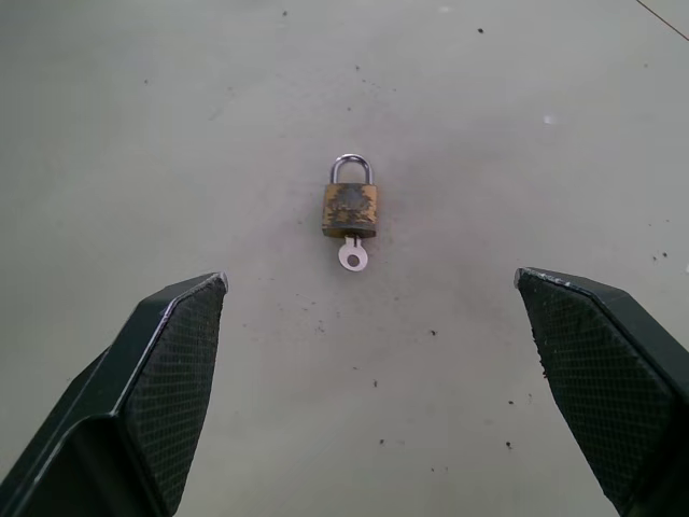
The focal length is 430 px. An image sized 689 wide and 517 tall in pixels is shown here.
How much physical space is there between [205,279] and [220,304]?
0.010 m

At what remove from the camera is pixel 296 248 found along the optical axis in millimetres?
195

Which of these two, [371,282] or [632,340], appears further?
[371,282]

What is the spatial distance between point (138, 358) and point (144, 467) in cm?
1.6

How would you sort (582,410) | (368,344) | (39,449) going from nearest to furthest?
(39,449) → (582,410) → (368,344)

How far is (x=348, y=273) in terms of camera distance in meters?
0.189

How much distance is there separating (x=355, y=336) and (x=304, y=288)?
31 millimetres

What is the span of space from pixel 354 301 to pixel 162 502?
124 millimetres

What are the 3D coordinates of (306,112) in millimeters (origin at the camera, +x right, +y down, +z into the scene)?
(-18, -79, 229)

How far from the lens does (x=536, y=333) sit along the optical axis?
0.095 meters

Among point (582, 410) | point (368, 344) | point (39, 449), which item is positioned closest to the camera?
point (39, 449)

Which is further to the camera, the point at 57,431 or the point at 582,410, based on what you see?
the point at 582,410

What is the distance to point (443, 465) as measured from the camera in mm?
128

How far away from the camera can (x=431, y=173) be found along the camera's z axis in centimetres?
20.7

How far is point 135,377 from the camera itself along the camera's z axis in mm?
60

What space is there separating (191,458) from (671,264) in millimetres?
201

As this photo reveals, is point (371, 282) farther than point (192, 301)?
Yes

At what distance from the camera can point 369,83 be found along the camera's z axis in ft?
0.770

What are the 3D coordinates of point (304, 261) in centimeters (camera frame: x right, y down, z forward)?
(-1.6, 0.1, 19.2)

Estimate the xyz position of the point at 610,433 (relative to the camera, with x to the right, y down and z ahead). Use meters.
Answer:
(0.045, 0.029, 0.069)

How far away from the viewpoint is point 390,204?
0.663ft

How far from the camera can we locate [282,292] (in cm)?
18.6
